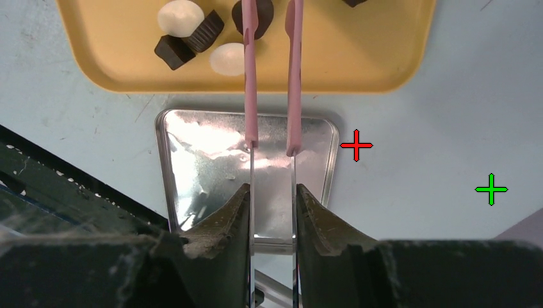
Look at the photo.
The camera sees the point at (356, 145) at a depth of 29.4 centimetres.
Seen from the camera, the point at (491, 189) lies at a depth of 31.9 centimetres.
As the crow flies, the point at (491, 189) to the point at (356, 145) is 17.6 centimetres.
